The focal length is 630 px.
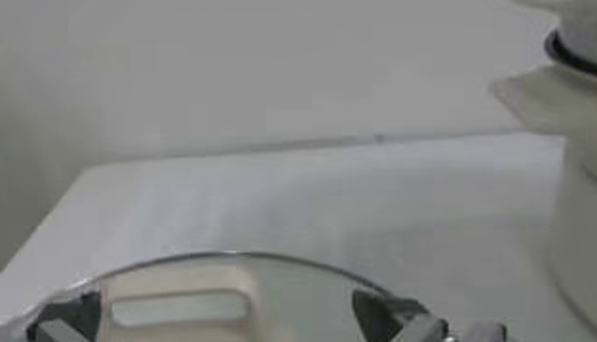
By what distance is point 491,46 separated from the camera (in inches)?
26.05

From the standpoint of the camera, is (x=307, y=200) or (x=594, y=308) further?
(x=307, y=200)

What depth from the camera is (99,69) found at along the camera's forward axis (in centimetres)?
66.1

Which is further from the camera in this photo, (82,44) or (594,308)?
(82,44)

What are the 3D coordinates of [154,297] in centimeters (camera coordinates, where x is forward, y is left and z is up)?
(30.5, 7.2, -6.3)

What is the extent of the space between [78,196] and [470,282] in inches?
14.31

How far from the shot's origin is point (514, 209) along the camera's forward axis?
0.520 metres

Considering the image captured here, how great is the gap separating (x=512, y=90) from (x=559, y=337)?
0.452ft

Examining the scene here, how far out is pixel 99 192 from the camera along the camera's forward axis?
59.6 centimetres

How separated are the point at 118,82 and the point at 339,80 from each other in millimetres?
239

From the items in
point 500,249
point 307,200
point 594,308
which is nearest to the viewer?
point 594,308

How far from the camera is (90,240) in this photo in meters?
0.496

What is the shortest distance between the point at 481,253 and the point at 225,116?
1.066 ft

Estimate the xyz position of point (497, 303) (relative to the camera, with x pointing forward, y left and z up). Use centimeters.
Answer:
(40.4, -11.8, -8.0)

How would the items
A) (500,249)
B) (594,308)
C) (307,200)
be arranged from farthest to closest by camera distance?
(307,200), (500,249), (594,308)

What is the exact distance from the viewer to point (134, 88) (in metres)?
0.669

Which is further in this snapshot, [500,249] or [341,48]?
[341,48]

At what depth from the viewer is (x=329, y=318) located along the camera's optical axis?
388 mm

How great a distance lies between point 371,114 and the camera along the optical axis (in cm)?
68.4

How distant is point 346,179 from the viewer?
0.597m

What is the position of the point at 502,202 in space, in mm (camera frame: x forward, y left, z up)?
(533, -160, -25)

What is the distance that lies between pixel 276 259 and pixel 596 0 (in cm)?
25.9

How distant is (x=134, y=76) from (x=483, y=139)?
372 millimetres
